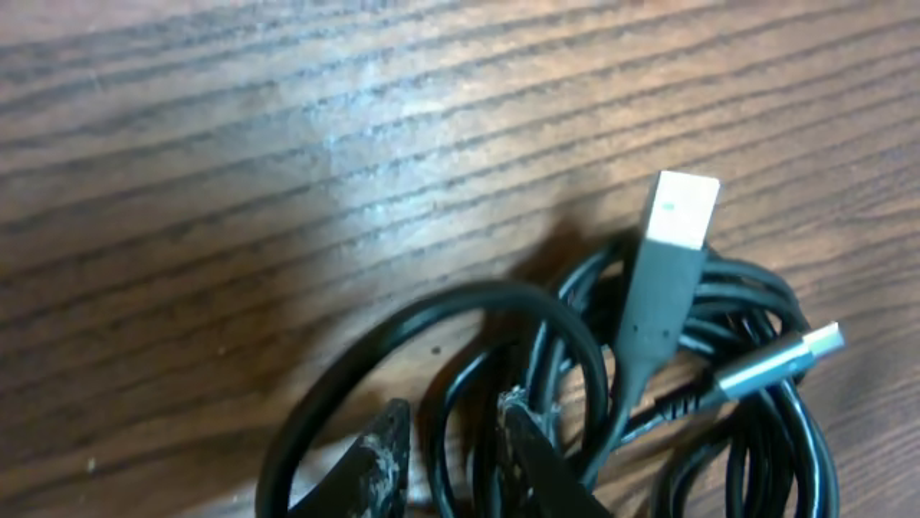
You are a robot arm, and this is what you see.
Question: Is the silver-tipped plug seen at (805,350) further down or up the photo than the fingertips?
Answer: up

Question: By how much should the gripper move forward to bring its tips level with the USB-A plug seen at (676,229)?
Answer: roughly 14 mm

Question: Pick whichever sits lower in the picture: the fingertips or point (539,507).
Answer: point (539,507)

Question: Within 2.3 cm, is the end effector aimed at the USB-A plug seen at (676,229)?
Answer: no

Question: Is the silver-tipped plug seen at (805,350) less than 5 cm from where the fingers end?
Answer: no

